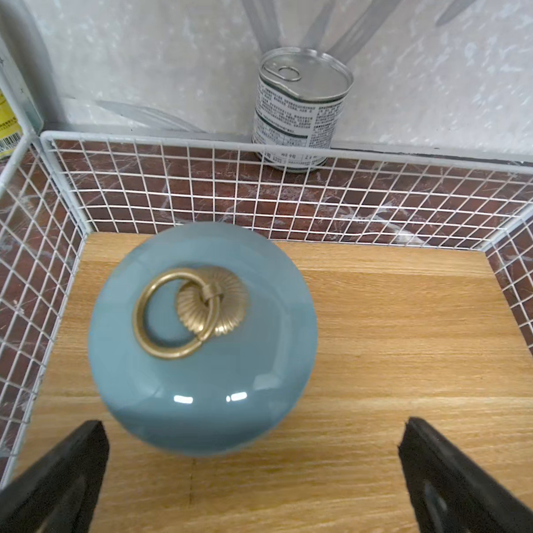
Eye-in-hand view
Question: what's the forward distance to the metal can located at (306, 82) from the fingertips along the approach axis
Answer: About 203 mm.

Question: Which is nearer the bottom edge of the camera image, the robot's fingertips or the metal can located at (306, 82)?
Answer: The robot's fingertips are closer to the bottom edge than the metal can located at (306, 82).

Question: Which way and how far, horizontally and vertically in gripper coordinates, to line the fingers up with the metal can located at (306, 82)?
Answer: The gripper should go 42 mm to the right and 102 mm up.

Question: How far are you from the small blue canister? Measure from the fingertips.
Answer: About 37 mm from the small blue canister.

